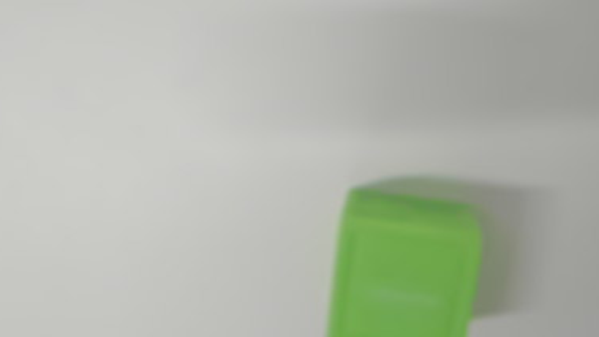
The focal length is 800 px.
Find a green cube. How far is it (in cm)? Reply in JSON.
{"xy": [410, 252], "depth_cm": 29.7}
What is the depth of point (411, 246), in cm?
29.7
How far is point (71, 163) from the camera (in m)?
0.342
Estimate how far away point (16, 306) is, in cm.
36.0
